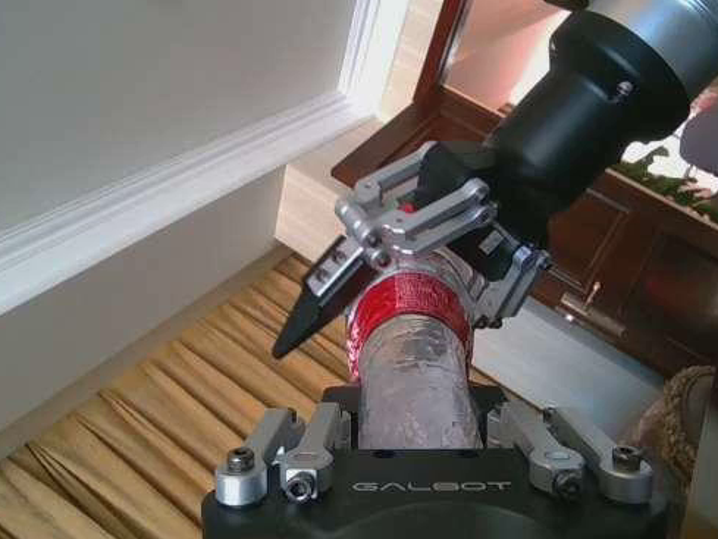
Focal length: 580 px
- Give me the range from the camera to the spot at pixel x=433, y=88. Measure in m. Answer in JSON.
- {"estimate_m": 2.03}
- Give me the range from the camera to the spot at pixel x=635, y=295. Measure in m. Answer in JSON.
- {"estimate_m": 1.69}
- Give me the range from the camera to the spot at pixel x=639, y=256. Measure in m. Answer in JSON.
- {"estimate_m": 1.66}
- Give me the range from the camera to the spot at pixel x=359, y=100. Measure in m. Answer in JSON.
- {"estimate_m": 2.37}
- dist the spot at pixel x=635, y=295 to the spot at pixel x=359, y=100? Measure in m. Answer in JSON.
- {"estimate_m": 1.32}
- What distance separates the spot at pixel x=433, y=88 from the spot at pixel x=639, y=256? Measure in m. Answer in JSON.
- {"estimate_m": 0.90}
